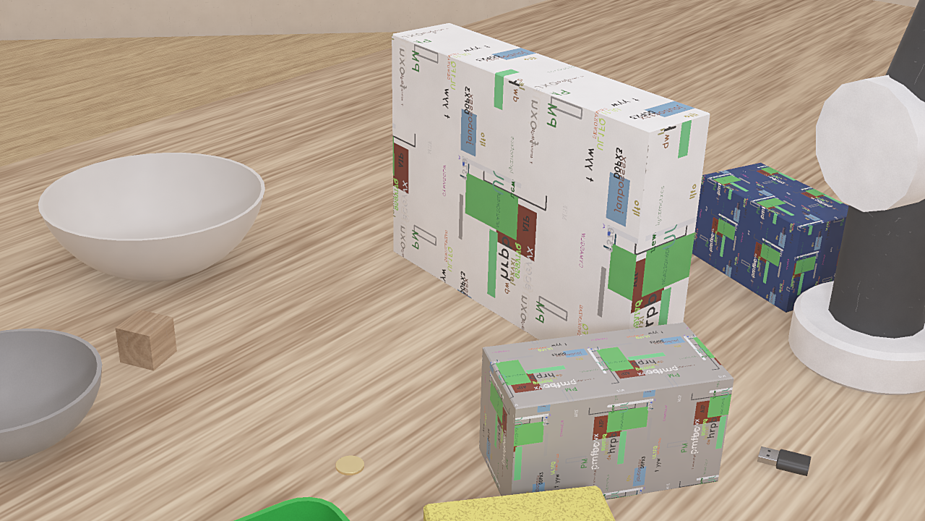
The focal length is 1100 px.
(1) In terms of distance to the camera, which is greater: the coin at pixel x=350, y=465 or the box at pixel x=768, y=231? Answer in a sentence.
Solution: Of the coin at pixel x=350, y=465 and the box at pixel x=768, y=231, the one with the larger depth is the box.
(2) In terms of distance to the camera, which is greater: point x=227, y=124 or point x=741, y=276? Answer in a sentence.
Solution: Of point x=227, y=124 and point x=741, y=276, the one with the larger depth is point x=227, y=124.
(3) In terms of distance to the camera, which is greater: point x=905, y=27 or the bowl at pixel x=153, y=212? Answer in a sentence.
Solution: Of point x=905, y=27 and the bowl at pixel x=153, y=212, the one with the larger depth is point x=905, y=27.
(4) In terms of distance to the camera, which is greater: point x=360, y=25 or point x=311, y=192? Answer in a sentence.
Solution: Of point x=360, y=25 and point x=311, y=192, the one with the larger depth is point x=360, y=25.
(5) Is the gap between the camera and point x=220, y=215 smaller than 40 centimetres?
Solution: no
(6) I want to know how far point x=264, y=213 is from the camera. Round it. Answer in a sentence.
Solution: The camera sees point x=264, y=213 at a depth of 103 centimetres.
